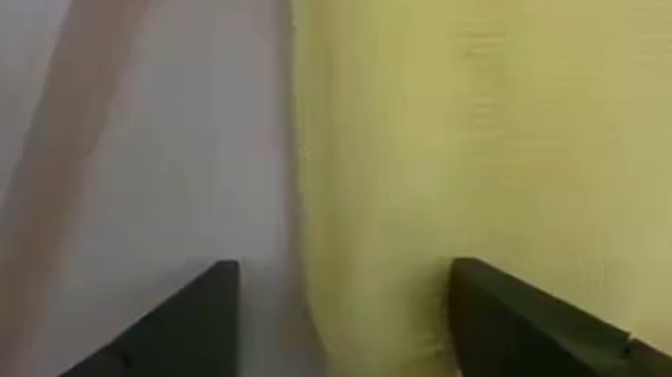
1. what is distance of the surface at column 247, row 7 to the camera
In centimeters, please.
11
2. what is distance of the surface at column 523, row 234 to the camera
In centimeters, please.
12
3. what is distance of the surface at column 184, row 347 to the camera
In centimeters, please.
8
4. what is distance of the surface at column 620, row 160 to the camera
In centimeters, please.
12
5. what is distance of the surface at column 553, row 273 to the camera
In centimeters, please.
12
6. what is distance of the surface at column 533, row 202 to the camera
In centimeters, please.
12
